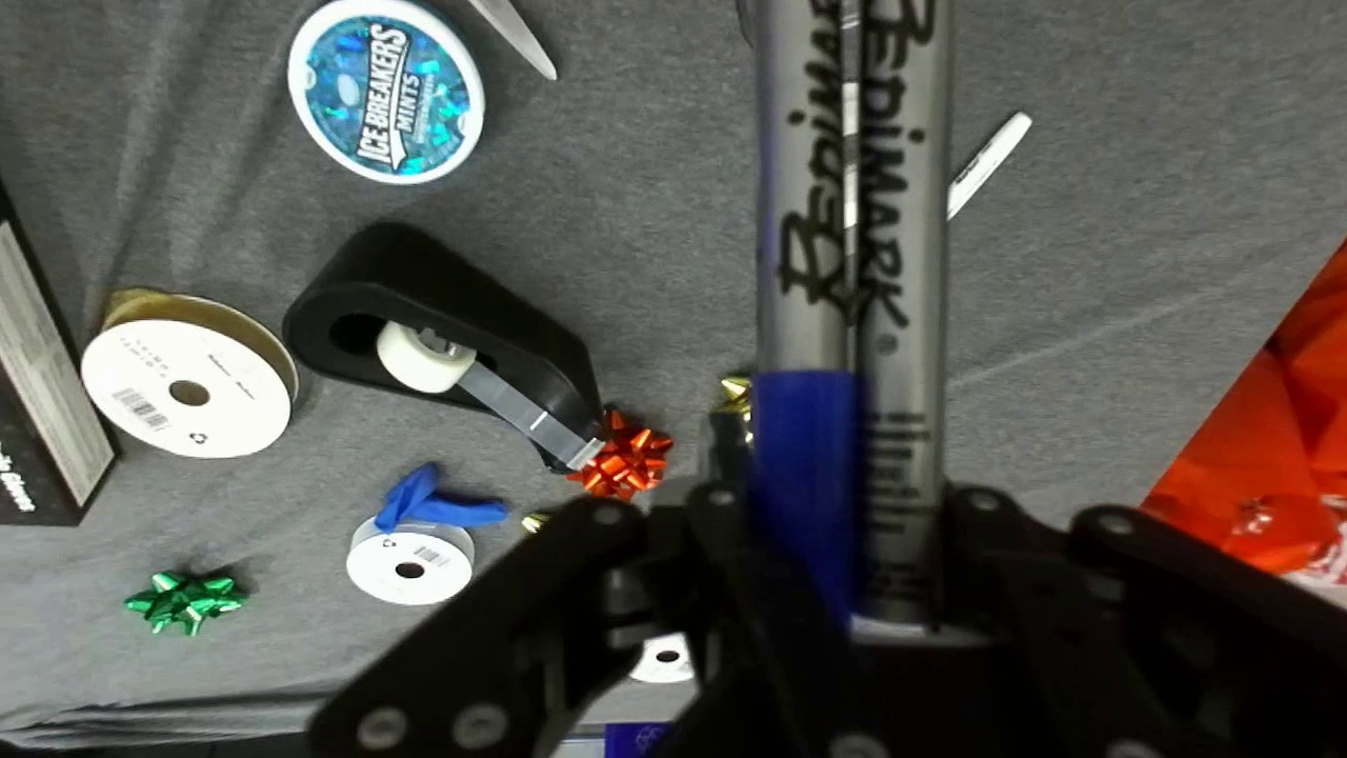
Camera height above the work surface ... 34.5 centimeters
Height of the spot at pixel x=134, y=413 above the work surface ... 1.8 centimeters
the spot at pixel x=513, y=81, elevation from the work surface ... 0.0 centimeters
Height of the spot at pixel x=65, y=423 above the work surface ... 2.8 centimeters
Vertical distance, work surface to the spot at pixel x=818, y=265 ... 23.9 centimeters
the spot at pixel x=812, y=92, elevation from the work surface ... 21.9 centimeters
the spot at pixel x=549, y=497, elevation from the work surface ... 0.0 centimeters
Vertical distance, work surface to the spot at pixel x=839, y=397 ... 25.3 centimeters
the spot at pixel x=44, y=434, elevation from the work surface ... 4.2 centimeters
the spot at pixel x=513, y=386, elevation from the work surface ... 5.3 centimeters
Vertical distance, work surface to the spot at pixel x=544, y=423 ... 6.3 centimeters
